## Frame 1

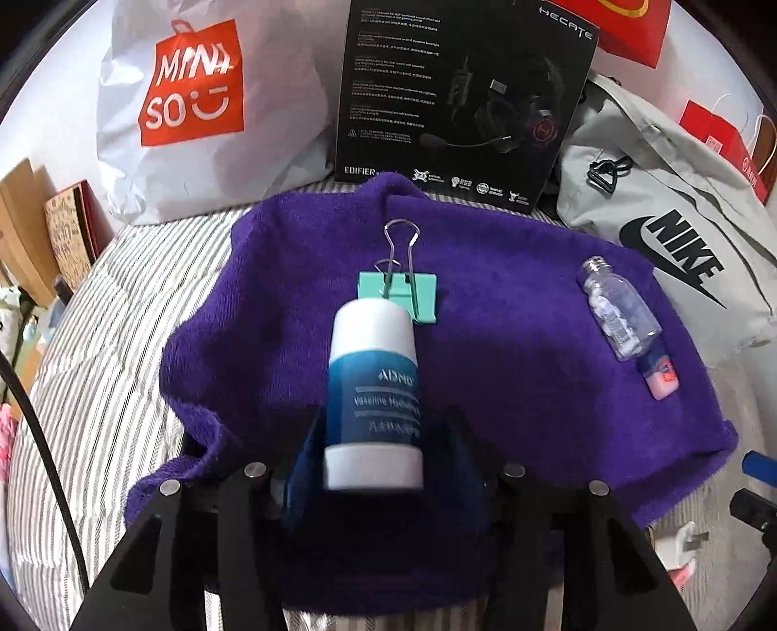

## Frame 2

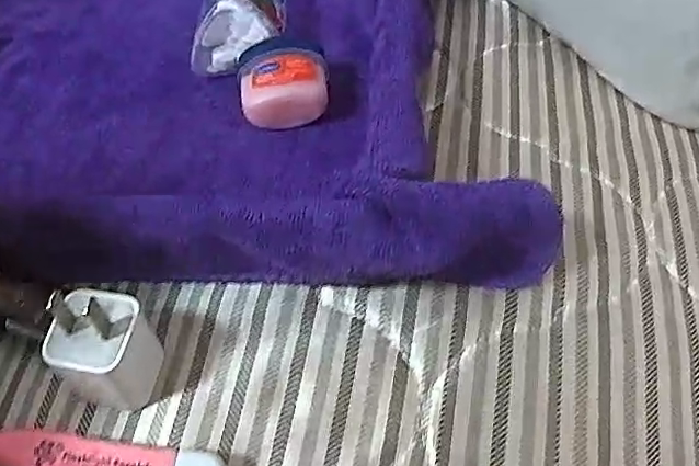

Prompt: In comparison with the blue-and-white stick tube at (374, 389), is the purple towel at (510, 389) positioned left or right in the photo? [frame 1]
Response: Right.

